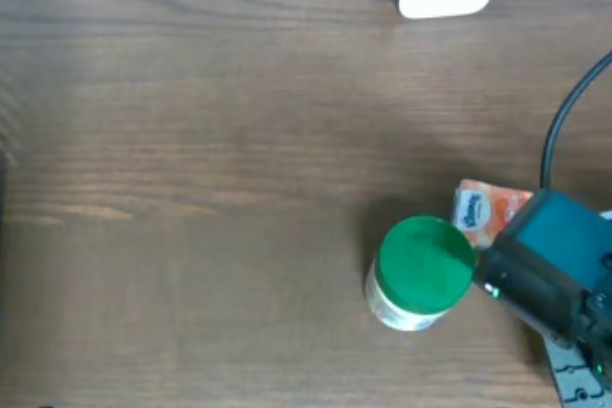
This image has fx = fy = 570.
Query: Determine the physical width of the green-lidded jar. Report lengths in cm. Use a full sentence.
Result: The true width of the green-lidded jar is 6.1 cm.
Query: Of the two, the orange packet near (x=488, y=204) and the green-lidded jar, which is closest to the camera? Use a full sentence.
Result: Looking at the orange packet near (x=488, y=204) and the green-lidded jar, what sits nearer the lens is the green-lidded jar.
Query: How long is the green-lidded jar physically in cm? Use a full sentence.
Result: Measured end to end, the green-lidded jar is approximately 8.7 cm.
